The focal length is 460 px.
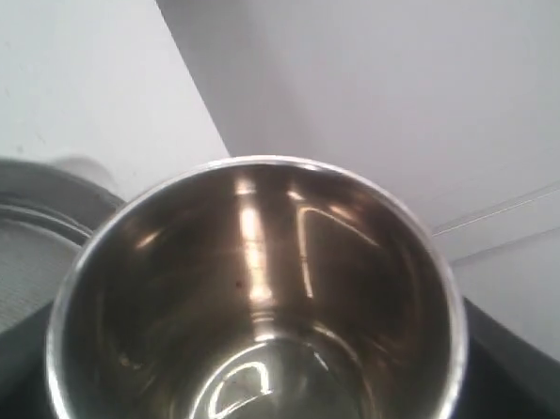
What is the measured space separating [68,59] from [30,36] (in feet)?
0.10

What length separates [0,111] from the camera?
1.019ft

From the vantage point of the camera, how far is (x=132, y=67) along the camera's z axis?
0.44 metres

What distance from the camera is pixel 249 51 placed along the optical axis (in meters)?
0.95

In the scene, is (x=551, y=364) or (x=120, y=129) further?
(x=120, y=129)

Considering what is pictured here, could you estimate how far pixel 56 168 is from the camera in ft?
0.87

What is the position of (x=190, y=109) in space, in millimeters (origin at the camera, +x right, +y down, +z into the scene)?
(-95, -107, 492)

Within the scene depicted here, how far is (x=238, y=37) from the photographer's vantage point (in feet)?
3.12

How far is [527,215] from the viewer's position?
793mm

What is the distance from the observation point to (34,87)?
1.114ft

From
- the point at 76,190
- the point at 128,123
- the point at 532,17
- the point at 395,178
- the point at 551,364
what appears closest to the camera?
the point at 551,364

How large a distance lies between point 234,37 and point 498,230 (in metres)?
0.63

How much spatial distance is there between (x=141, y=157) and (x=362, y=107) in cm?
56.9

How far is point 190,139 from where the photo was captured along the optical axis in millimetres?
470

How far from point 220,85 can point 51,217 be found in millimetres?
745

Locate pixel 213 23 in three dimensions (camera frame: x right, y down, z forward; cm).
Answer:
(-14.0, -39.0, 96.8)

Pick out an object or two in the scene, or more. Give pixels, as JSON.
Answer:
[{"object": "cup", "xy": [262, 310]}]

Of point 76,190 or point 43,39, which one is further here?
point 43,39
